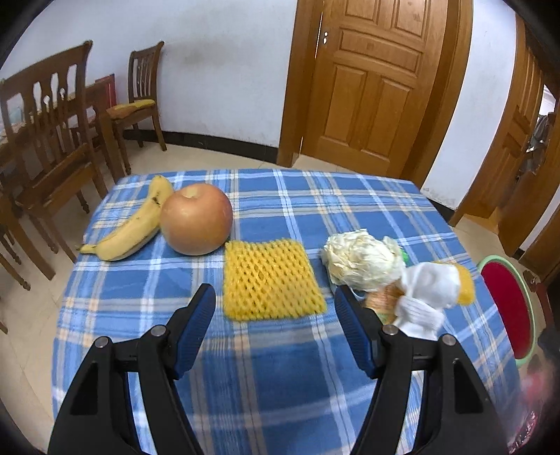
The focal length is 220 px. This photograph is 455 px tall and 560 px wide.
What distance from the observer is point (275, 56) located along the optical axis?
3.016 feet

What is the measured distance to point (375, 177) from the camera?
365 millimetres

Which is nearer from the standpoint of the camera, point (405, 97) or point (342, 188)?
point (342, 188)

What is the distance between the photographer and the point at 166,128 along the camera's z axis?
1473 mm

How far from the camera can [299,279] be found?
0.589ft

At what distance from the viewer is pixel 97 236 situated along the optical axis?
20.0 cm

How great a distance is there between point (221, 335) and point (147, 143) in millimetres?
2053

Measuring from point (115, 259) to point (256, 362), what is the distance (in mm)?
171

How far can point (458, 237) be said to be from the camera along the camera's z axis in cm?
112.5

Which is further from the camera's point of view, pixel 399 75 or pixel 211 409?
pixel 399 75

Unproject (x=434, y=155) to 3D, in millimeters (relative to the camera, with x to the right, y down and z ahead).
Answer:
(935, -455, 968)

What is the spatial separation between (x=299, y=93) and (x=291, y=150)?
1.277 feet

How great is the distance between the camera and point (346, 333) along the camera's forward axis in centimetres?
9.6

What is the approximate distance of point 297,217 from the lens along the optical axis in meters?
0.262

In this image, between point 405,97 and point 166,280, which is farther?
point 405,97

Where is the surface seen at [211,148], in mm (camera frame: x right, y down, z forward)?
(-501, -636, 1500)

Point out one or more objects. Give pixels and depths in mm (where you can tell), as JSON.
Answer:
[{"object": "flat yellow foam fruit net", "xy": [270, 280]}, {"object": "banana", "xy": [133, 224], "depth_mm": 182}, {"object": "apple", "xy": [196, 219], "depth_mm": 170}, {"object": "blue plaid tablecloth", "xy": [280, 378], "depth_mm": 134}, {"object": "crumpled pale wrapper", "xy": [364, 259], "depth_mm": 151}]

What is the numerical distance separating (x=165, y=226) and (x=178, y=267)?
4.6cm
